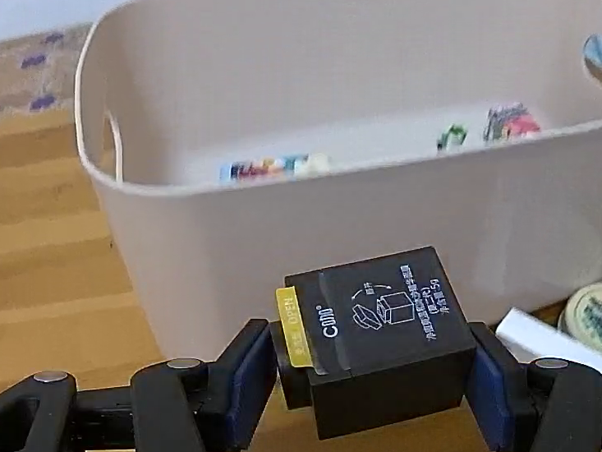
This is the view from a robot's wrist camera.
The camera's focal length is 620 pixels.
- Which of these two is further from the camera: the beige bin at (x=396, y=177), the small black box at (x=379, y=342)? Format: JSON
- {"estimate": "beige bin"}
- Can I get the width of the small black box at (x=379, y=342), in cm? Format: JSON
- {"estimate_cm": 4.2}
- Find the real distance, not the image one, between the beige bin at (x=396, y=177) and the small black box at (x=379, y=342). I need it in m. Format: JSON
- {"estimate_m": 0.068}
